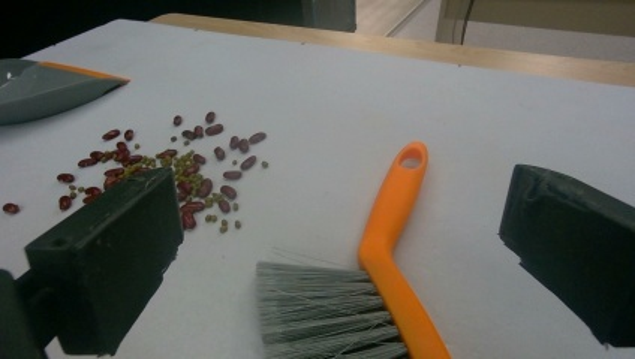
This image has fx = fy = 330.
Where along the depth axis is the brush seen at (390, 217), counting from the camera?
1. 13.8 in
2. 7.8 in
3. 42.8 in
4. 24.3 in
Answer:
2
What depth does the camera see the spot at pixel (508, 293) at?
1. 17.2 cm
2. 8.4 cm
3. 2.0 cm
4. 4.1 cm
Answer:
1
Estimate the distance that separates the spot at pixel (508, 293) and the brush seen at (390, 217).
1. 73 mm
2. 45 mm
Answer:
1
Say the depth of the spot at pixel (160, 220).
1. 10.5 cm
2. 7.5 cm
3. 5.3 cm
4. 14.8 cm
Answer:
2
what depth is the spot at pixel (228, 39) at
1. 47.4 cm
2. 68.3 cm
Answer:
1
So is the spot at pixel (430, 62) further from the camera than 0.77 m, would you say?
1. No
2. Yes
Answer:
1
